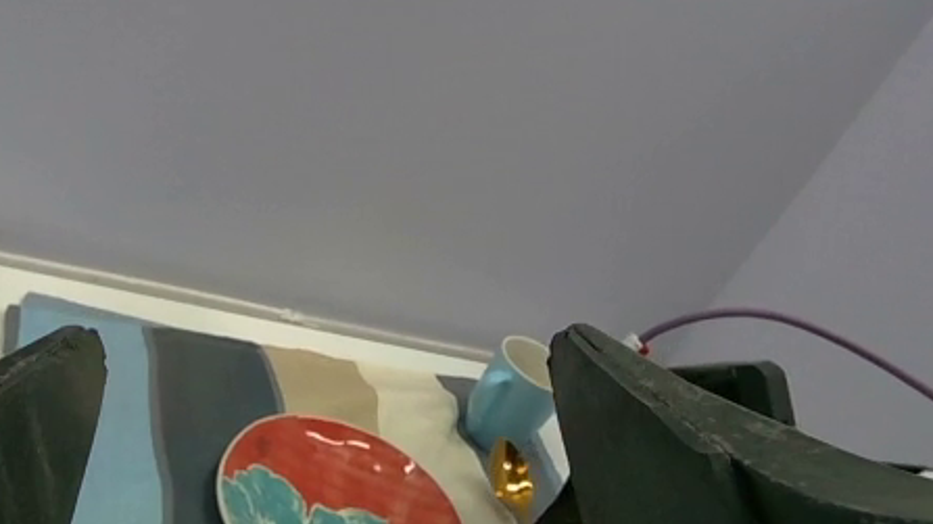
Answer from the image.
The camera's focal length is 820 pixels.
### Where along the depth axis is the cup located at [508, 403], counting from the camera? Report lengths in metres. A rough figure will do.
Around 0.80 metres.

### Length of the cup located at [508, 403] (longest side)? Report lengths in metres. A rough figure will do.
My estimate is 0.12 metres.

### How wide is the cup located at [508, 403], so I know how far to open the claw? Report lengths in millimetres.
78 millimetres, roughly.

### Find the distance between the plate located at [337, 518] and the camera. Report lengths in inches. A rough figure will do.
Estimated at 25 inches.

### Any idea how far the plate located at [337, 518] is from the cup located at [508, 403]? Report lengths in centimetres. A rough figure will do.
It comes to 23 centimetres.

